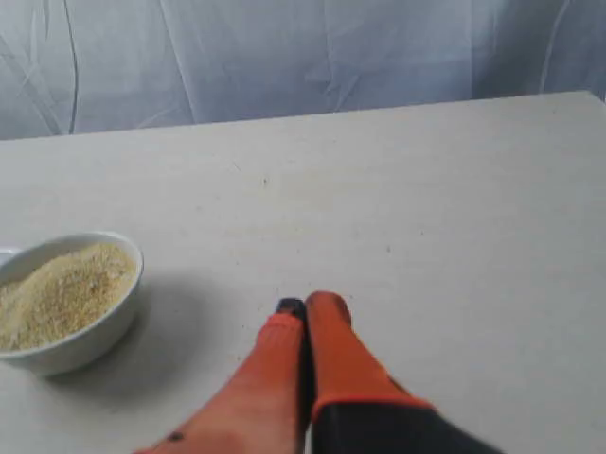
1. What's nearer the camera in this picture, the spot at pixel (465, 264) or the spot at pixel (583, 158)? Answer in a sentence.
Looking at the spot at pixel (465, 264) and the spot at pixel (583, 158), the camera sits closer to the spot at pixel (465, 264).
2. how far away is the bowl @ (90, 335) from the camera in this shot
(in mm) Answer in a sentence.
The camera sees the bowl @ (90, 335) at a depth of 317 millimeters.
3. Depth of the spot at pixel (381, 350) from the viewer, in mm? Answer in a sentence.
The spot at pixel (381, 350) sits 333 millimeters from the camera.
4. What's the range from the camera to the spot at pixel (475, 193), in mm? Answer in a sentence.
Measured from the camera, the spot at pixel (475, 193) is 477 millimeters away.
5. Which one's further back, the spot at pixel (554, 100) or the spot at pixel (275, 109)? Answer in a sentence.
In terms of distance to the camera, between the spot at pixel (554, 100) and the spot at pixel (275, 109) the larger belongs to the spot at pixel (275, 109).
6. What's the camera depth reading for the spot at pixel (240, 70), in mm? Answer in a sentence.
The image puts the spot at pixel (240, 70) at a depth of 755 millimeters.
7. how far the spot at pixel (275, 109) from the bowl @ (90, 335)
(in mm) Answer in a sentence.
The distance separating the spot at pixel (275, 109) and the bowl @ (90, 335) is roughly 546 millimeters.
